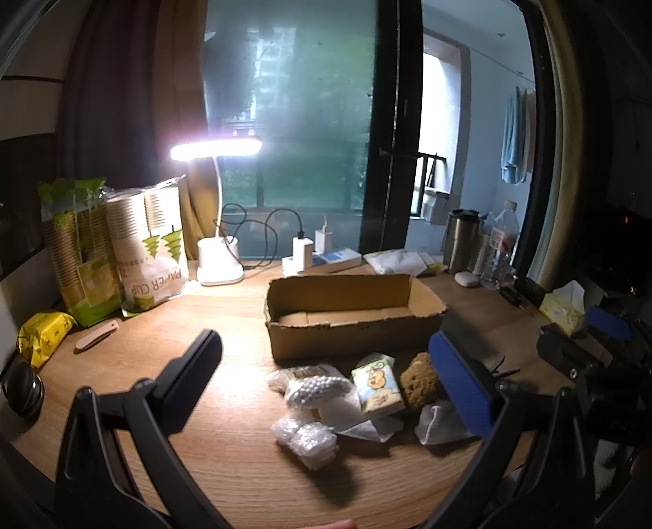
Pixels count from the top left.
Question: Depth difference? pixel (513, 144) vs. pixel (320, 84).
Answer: 24.7 inches

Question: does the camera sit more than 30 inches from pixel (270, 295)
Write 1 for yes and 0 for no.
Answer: 0

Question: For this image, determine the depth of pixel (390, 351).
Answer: 13.7 inches

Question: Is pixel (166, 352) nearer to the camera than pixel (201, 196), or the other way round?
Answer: pixel (166, 352)

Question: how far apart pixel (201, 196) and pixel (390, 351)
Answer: 19.2 inches

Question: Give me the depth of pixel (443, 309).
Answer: 13.1 inches

